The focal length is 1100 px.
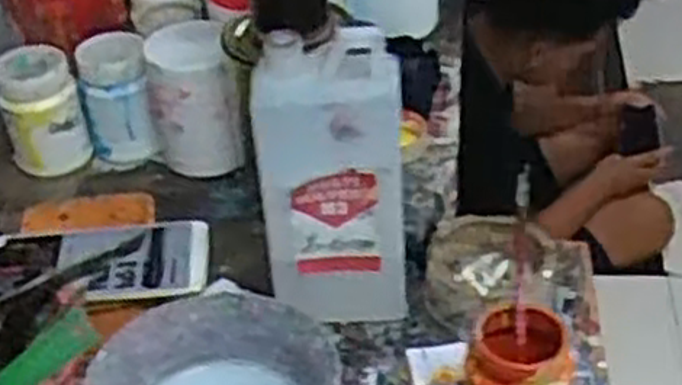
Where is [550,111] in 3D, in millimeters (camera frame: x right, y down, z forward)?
(395, -153, 2080)

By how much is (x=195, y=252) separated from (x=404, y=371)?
0.578 feet

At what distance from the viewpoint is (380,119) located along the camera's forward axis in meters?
0.713

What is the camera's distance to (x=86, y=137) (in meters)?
0.981

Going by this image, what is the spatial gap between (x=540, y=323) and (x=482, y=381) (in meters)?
0.061

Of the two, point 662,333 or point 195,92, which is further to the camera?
point 662,333

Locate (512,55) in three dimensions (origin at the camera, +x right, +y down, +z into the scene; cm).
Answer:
(29.5, -23.4, 189.9)

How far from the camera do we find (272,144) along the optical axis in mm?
699

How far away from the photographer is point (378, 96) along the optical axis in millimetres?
711

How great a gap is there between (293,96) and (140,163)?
34.9 centimetres

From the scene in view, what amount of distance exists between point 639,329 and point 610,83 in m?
0.467

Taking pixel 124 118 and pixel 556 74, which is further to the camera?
pixel 556 74

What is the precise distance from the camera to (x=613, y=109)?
211.6cm

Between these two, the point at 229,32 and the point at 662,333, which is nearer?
the point at 229,32

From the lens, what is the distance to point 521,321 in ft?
2.207

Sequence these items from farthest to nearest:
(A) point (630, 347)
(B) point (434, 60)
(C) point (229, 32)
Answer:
1. (A) point (630, 347)
2. (B) point (434, 60)
3. (C) point (229, 32)

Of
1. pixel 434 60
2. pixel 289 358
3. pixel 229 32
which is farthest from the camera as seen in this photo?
pixel 434 60

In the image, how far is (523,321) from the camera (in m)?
0.673

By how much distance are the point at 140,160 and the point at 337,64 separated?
34.9 centimetres

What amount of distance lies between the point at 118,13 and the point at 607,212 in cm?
118.9

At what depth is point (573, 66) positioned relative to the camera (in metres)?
1.980

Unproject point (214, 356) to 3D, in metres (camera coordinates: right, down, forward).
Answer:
(-0.086, 0.111, 0.742)

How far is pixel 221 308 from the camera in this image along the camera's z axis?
0.744 m
